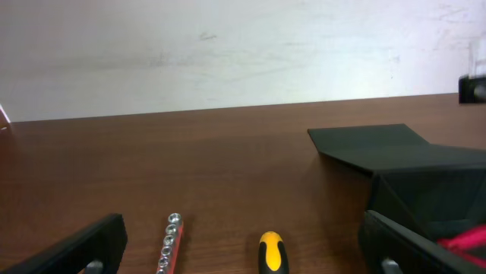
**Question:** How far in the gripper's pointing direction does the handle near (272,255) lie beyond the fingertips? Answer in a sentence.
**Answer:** The forward distance from the fingertips along the approach axis to the handle near (272,255) is 0.090 m.

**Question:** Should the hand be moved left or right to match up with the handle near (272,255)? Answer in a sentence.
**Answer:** The side of the gripper that the handle near (272,255) is on is the right.

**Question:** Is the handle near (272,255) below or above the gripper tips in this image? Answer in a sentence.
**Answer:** The handle near (272,255) appears below the gripper tips in the image.

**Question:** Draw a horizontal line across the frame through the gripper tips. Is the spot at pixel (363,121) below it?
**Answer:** No.

